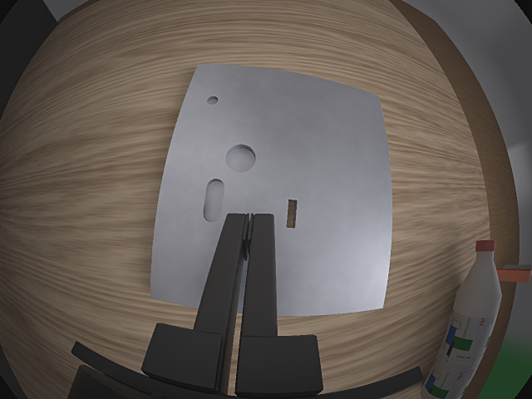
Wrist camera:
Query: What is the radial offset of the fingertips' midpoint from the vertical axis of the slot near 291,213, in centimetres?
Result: 3
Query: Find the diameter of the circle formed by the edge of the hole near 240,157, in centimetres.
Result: 2
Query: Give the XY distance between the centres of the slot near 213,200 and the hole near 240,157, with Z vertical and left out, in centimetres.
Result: 4
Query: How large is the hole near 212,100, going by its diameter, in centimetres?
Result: 1
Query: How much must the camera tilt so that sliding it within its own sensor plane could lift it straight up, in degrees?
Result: 79
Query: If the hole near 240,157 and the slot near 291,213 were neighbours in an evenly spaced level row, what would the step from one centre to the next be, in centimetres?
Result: 5
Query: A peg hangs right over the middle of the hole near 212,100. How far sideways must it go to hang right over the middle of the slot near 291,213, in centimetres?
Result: 11
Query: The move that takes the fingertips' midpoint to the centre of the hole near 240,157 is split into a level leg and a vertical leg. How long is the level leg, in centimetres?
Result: 5
